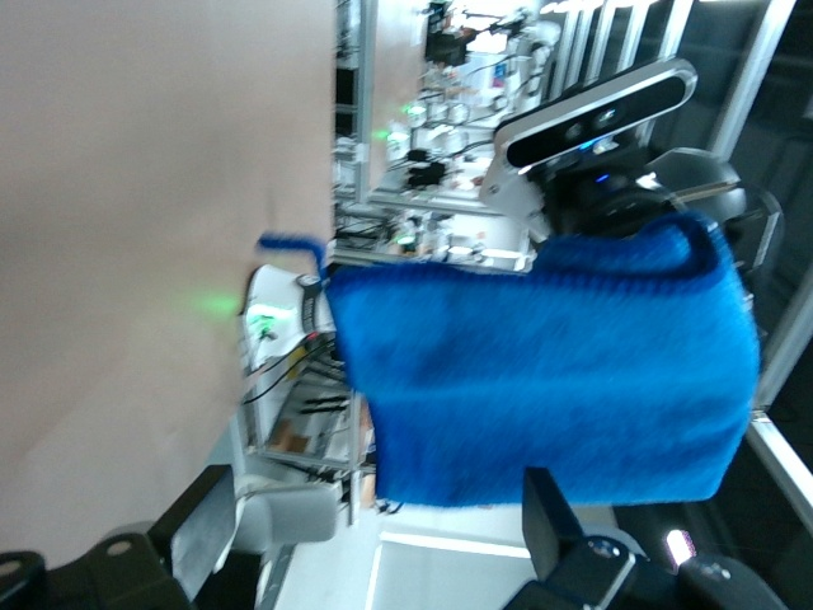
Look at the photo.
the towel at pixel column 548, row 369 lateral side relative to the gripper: right
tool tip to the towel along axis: 3.7 centimeters
